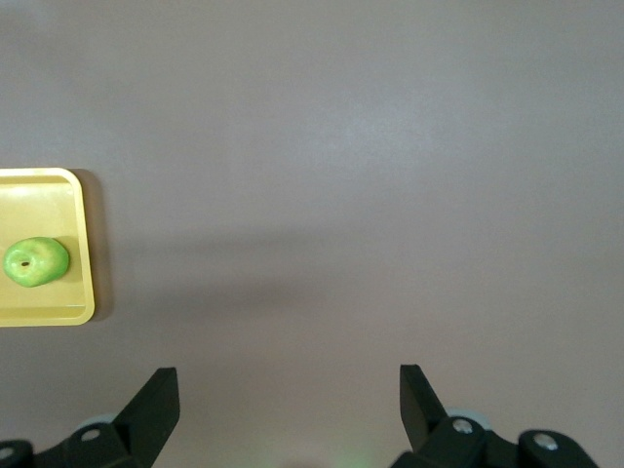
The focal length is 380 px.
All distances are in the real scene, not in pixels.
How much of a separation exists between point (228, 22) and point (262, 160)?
21.7cm

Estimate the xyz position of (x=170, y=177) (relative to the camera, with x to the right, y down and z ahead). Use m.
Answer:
(-0.238, -0.095, 0.622)

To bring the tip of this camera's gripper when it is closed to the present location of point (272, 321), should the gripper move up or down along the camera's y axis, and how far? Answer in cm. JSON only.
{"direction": "down", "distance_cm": 8.9}

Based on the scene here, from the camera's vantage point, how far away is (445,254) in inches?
25.01

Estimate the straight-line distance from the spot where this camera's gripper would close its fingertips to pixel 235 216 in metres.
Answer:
0.491

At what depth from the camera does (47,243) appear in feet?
1.947

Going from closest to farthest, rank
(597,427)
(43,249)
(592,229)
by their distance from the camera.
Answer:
1. (43,249)
2. (592,229)
3. (597,427)

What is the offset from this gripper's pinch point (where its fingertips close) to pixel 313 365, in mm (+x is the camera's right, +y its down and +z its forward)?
(9, 170, 505)

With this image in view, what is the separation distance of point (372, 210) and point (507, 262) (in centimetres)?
24.7

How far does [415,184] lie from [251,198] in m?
0.272

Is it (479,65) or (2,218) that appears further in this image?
(2,218)

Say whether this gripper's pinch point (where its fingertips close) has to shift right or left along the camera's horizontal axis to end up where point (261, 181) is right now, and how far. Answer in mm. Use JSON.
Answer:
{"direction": "left", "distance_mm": 75}

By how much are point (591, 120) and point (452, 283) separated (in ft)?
1.115

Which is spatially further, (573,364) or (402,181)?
(573,364)

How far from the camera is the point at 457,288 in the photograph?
0.644 metres

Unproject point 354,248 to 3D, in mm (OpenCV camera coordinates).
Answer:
(67, 21, 636)

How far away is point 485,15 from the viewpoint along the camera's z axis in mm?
576

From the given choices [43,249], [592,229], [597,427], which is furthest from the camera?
[597,427]

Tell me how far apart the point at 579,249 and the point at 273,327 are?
0.537 metres

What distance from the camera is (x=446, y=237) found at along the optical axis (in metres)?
0.631

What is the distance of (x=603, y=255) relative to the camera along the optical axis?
63.1 centimetres

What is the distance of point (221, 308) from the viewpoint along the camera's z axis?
65.5 centimetres

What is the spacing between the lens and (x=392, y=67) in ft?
1.938

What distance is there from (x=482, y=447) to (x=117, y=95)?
2.239 feet

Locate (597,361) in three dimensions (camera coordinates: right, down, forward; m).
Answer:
(0.500, 0.222, 0.660)

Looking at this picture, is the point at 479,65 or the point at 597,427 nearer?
the point at 479,65

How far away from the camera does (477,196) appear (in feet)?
2.032
